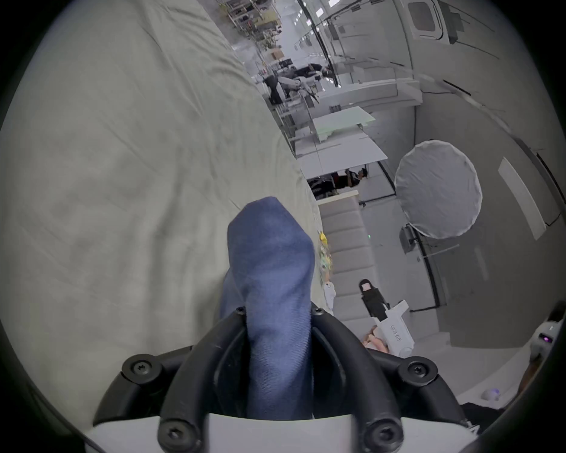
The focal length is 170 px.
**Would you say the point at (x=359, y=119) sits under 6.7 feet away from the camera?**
Nope

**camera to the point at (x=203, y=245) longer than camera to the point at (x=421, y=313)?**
Nope

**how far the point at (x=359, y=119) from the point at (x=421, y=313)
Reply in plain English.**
Roughly 22.8 feet.

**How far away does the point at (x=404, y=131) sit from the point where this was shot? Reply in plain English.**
About 18.2 feet.

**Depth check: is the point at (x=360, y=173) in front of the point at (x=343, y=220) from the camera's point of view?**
Nope

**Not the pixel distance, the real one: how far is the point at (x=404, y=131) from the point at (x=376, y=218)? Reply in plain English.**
They're about 13.8 feet apart.

